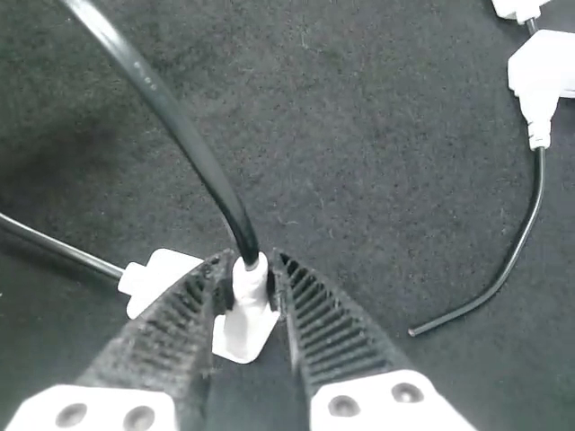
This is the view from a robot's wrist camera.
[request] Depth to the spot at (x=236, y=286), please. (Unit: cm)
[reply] roughly 12.8 centimeters
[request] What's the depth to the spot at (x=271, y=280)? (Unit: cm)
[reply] roughly 13.2 centimeters
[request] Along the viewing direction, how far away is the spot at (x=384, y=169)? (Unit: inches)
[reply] roughly 7.9 inches
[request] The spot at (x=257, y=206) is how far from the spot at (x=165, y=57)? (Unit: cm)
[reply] roughly 9.3 centimeters
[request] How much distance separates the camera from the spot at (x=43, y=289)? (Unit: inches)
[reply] roughly 6.5 inches
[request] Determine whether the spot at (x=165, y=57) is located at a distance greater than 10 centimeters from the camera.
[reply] yes
